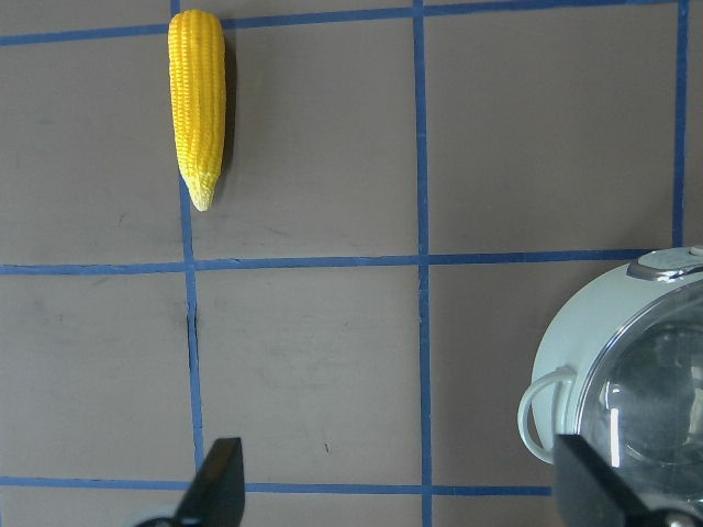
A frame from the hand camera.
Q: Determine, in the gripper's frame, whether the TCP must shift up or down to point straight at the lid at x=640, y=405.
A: down
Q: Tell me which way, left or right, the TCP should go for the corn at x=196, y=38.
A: left
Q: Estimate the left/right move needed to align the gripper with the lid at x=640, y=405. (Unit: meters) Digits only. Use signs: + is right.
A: 0.232
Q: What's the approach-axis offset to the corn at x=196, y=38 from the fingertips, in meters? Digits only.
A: 0.327
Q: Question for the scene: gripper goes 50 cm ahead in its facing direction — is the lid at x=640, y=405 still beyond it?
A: No
